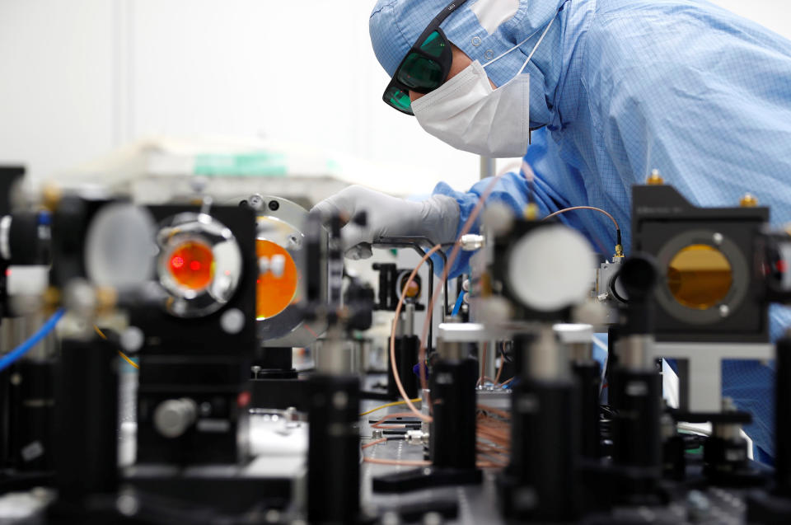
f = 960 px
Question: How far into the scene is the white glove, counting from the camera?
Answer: 46.7 in

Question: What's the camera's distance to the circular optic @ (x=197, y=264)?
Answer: 27.8 in

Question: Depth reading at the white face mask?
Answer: 42.5 in

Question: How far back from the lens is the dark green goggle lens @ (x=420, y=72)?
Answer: 41.9 in

